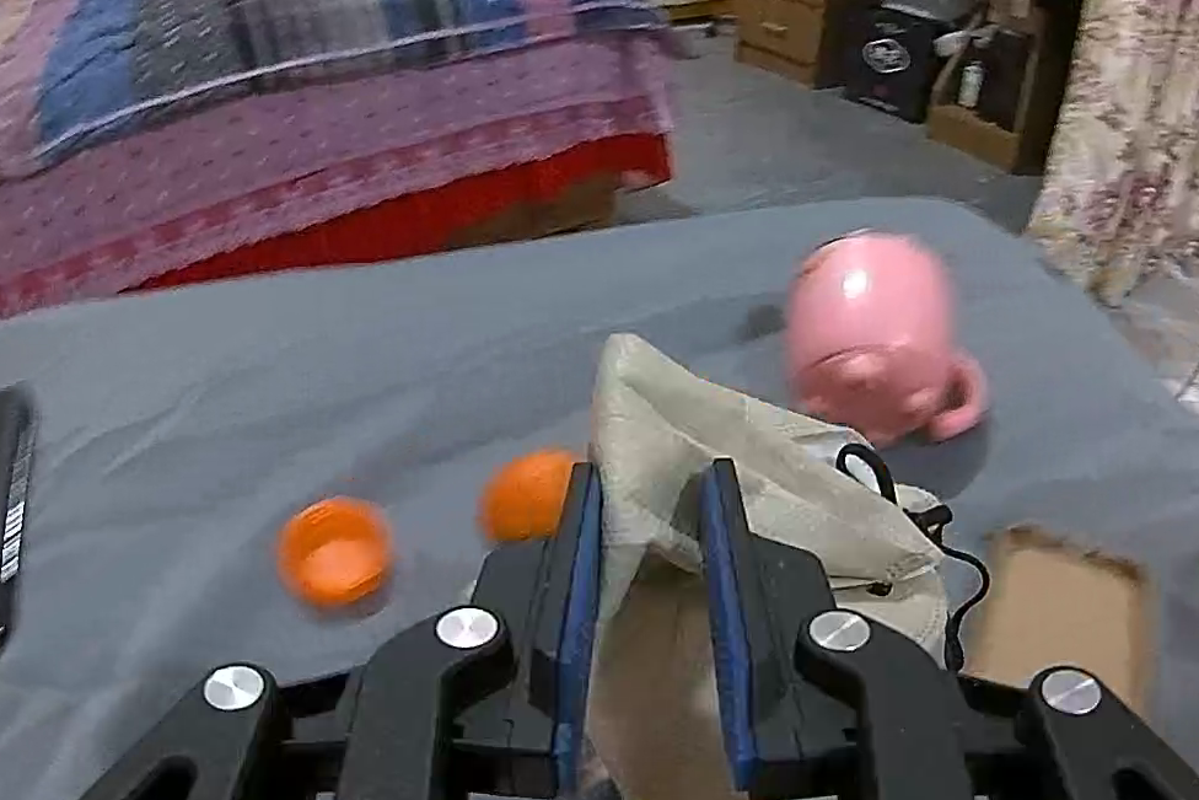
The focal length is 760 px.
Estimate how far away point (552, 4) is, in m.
1.14
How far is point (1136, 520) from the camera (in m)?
0.28
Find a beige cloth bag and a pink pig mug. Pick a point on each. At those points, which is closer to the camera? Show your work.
Beige cloth bag: pixel (666, 425), depth ~ 12.7 cm
Pink pig mug: pixel (878, 364), depth ~ 29.4 cm
Comparison: 12.7 < 29.4
Answer: beige cloth bag
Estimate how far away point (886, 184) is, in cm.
175.7
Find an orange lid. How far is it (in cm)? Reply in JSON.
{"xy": [332, 552], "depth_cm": 26.0}
